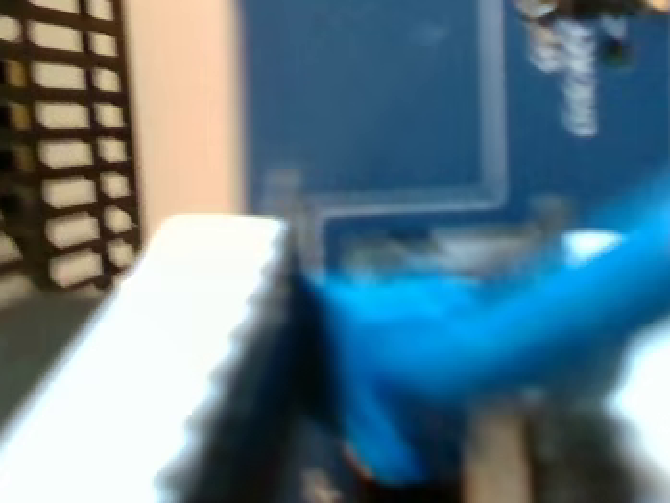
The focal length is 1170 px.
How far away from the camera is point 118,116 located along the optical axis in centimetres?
49.5

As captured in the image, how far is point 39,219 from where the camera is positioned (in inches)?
16.31

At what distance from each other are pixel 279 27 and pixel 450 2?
15mm

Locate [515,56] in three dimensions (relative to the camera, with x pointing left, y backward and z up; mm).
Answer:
(-15, -99, 17)

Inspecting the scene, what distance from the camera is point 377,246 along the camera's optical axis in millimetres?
103

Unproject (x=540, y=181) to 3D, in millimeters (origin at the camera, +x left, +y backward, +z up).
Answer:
(-18, -100, 6)

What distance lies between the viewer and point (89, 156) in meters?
0.46

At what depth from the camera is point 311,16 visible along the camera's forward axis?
0.331 ft

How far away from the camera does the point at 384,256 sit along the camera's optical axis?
0.10 meters

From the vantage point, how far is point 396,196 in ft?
0.34

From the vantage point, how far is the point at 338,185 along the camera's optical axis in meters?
0.10

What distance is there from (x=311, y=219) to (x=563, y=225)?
0.02 meters

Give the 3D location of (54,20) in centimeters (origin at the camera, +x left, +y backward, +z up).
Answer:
(10.0, -43.8, 8.4)

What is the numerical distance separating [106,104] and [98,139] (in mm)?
19

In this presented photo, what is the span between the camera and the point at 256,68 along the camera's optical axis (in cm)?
10.2

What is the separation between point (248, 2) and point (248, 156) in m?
0.01

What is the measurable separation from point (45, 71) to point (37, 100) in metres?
0.02
